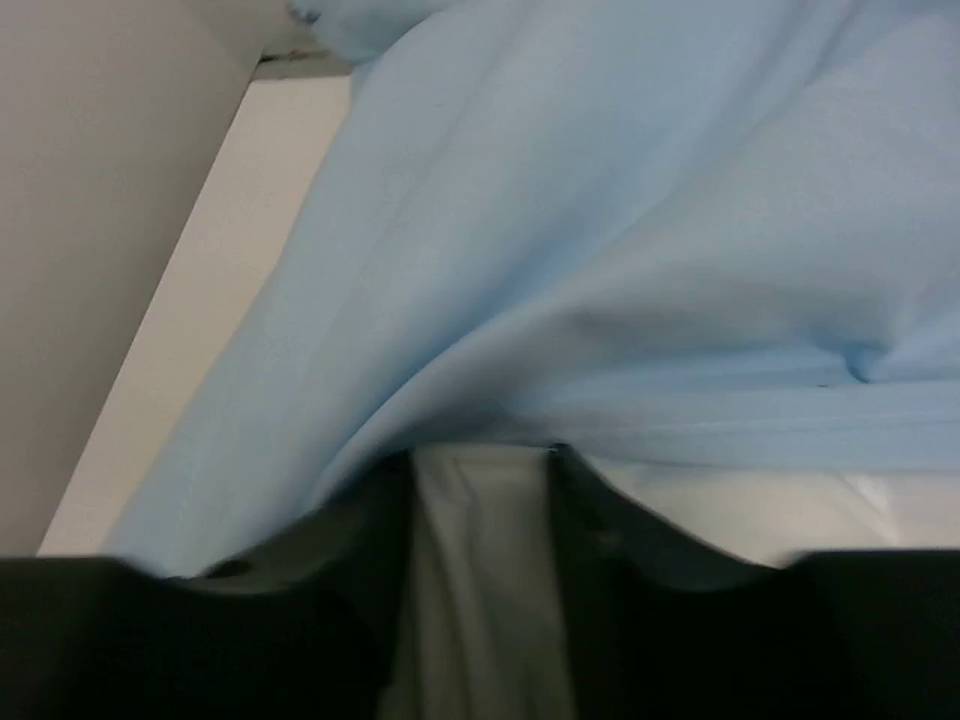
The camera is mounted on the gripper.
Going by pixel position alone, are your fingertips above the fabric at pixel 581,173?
no
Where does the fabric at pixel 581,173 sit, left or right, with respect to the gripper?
right
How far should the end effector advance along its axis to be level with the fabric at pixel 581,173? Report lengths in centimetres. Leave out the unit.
8.4
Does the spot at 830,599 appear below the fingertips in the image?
yes
